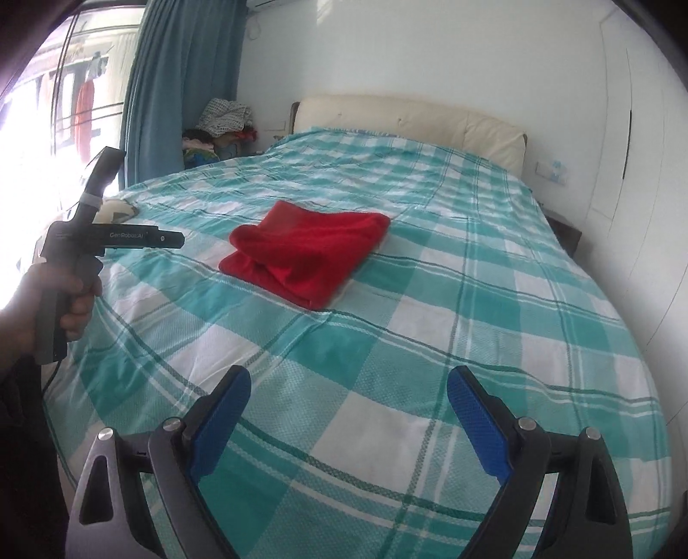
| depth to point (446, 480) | 15.1 centimetres |
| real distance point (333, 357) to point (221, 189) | 75.3 centimetres |
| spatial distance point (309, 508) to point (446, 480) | 10.1 centimetres |
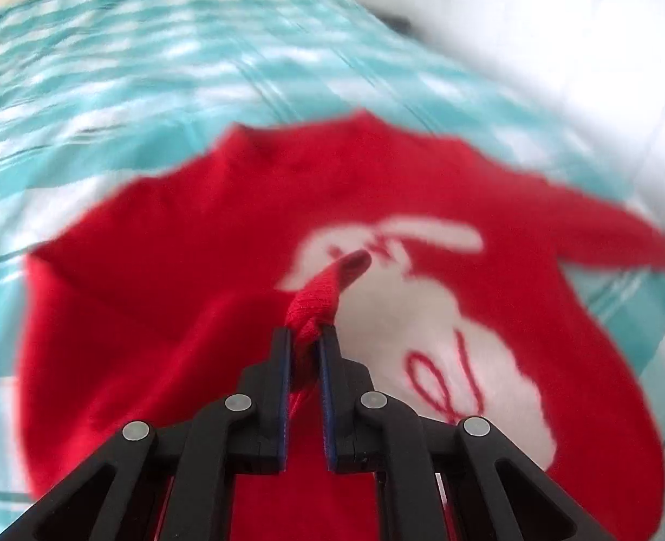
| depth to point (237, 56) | 48.1 centimetres |
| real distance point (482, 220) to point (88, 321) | 29.5 centimetres |
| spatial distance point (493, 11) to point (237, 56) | 124.1 centimetres |
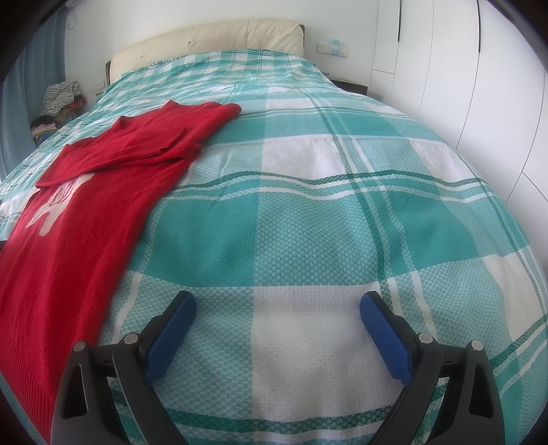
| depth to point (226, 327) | 9.0 centimetres |
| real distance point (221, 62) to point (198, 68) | 14.8 centimetres |
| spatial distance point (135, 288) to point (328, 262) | 11.1 centimetres |
